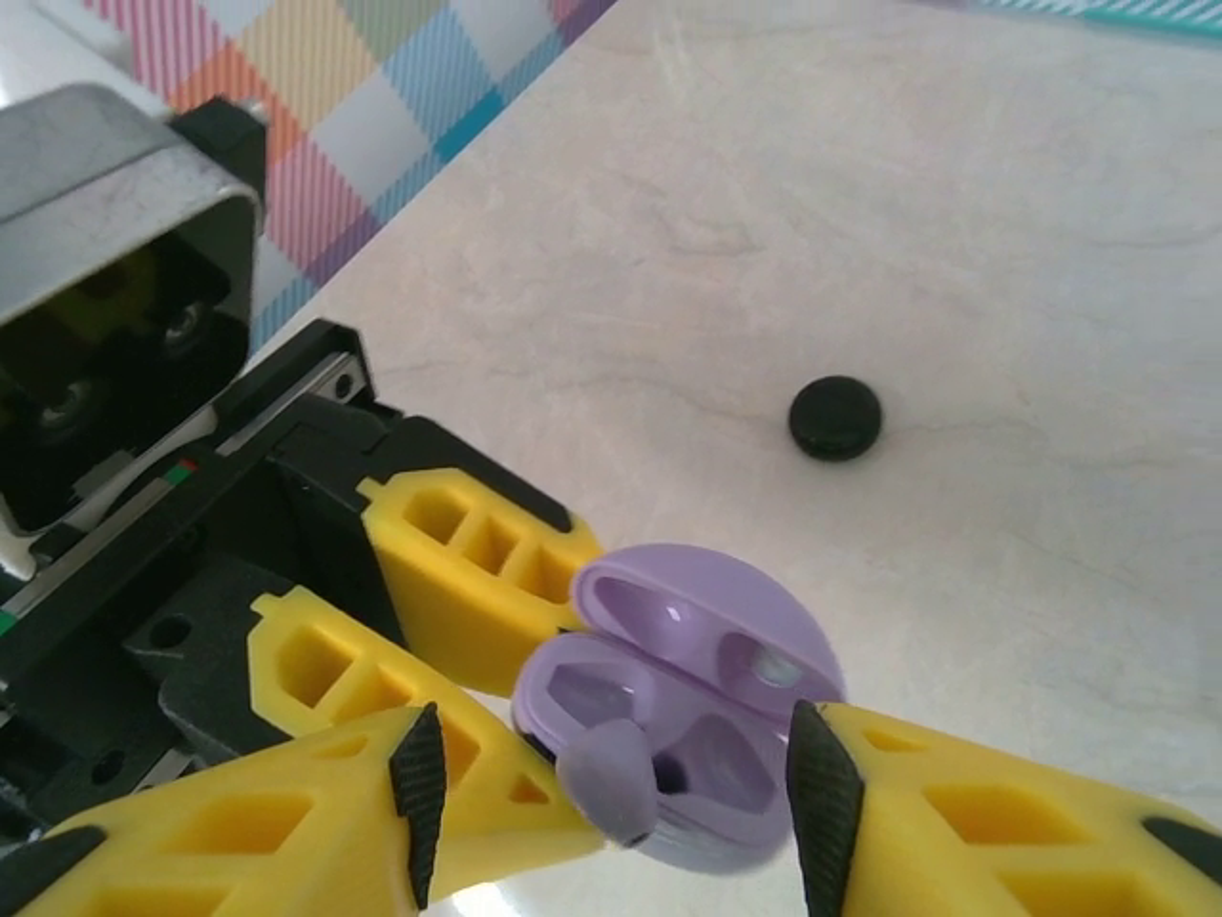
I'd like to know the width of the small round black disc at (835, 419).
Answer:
48 mm
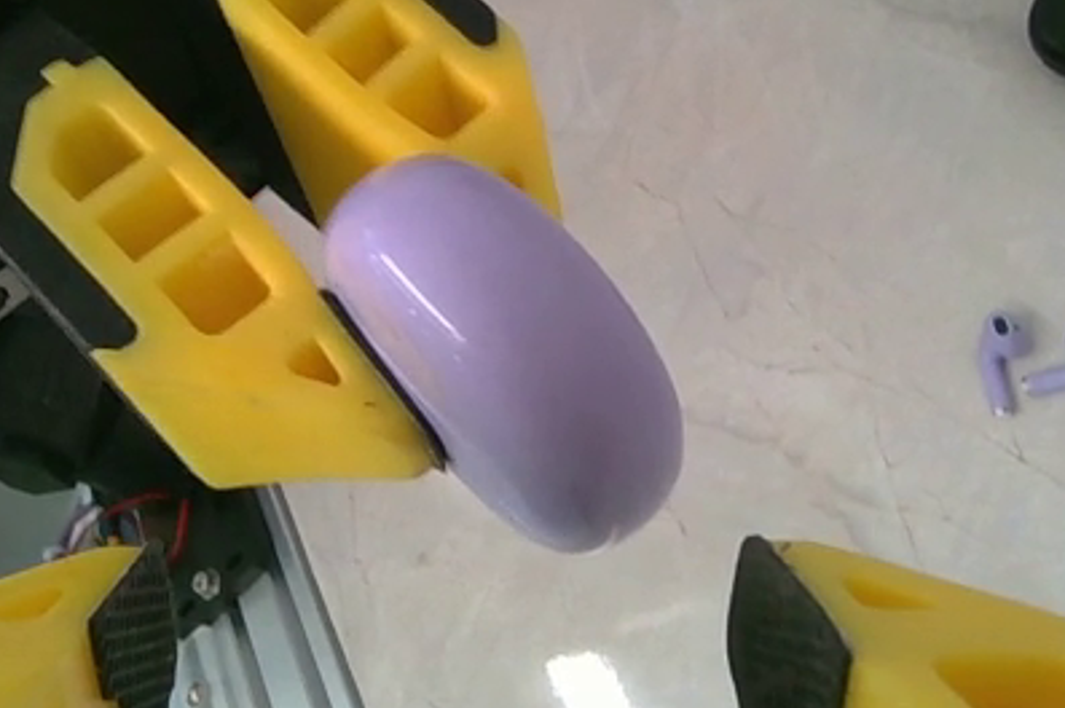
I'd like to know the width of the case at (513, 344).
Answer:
24 mm
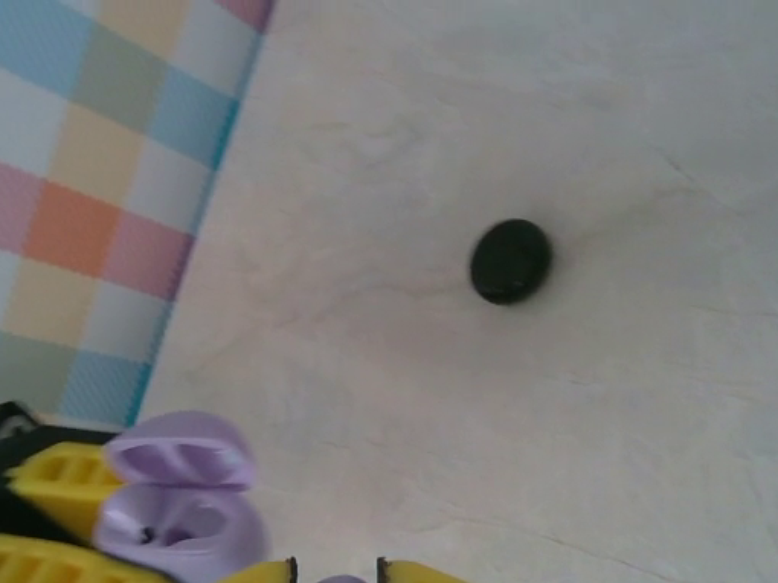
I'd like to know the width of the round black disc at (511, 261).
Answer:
48 mm
